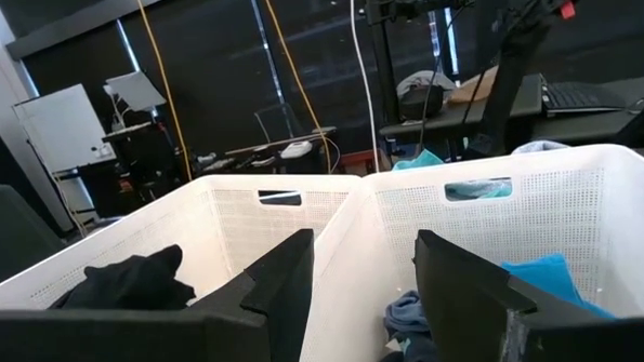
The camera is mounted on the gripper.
how far away is point x=25, y=135 from the camera in this shot
[millimeters] No need to be exact. Tell me briefly.
3687 mm from the camera.
Distance from camera: which is greater, point x=455, y=150 or point x=291, y=132? Tell me briefly.
Farther: point x=291, y=132
What is the distance between the camera and point x=71, y=304 in millimeters? No need to be exact. Answer in a sentence.
It's roughly 289 mm from the lens.
Give me the depth of point x=432, y=169. [millimeters] No need to be exact. Tell me briefly.
Somewhere near 465 mm.
Work out how far point x=157, y=318 is from the camera's viewpoint. [millimeters] No need to be exact. Answer in a sentence.
I'd estimate 35 mm.
From where this photo was taken, how far away is point x=279, y=13 in millimeters? No need to be exact. Tell me briefly.
Close to 3111 mm.
